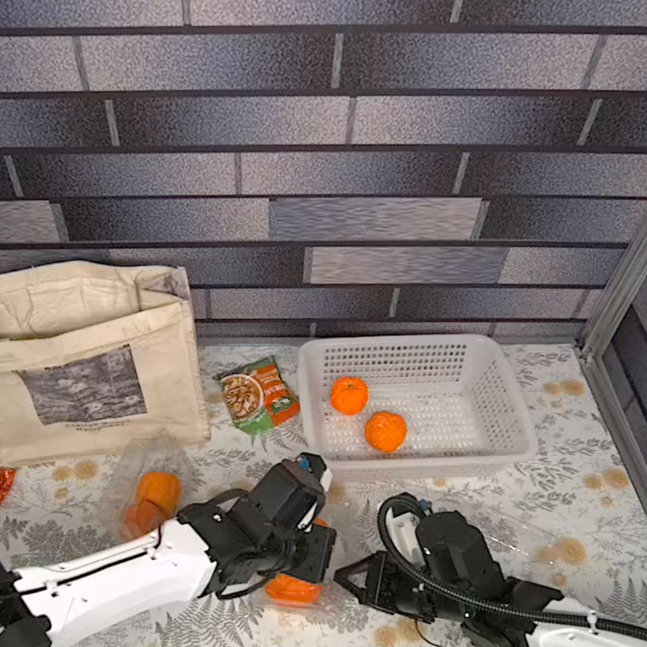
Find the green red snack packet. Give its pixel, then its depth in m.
(258, 398), 1.139 m
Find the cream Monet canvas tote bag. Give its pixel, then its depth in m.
(74, 358), 0.875 m
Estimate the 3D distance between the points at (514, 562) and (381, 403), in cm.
34.1
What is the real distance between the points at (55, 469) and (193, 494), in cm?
23.5
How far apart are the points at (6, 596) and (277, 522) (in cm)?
27.2
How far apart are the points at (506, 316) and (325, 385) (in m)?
0.404
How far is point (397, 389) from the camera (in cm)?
114.4
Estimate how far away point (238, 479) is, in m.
1.040
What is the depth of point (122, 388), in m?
0.978
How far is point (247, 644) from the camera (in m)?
0.873
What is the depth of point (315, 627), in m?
0.889
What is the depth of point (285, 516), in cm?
66.7
